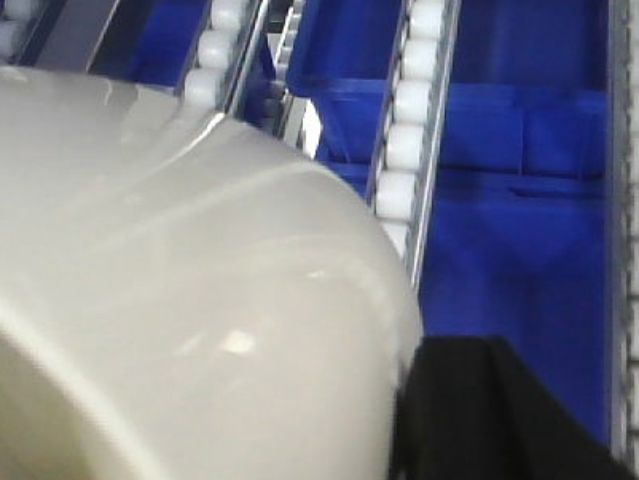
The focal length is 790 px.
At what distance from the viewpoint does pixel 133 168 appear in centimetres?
9.3

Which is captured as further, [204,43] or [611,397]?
[204,43]

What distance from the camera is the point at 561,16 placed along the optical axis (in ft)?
3.06

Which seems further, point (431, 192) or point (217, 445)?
point (431, 192)

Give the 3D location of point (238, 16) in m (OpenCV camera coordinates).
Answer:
(-0.059, -0.162, 0.574)

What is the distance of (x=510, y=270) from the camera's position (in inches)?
37.54

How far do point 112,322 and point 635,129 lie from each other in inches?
18.17

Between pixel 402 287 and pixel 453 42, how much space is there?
44.4 cm

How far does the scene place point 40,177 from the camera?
0.08m

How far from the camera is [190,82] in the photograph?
1.788 feet

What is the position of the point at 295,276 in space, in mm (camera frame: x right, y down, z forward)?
(-3, 4, 97)

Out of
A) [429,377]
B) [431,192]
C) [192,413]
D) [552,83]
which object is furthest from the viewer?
[552,83]

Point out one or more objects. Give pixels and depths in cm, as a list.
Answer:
- roller lanes [416, 96]: 51.5 cm

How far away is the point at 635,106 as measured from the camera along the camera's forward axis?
0.48 meters

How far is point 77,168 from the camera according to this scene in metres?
0.09

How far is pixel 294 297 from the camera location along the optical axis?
94 mm

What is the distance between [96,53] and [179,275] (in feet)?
1.59

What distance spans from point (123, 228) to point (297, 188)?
3.5cm
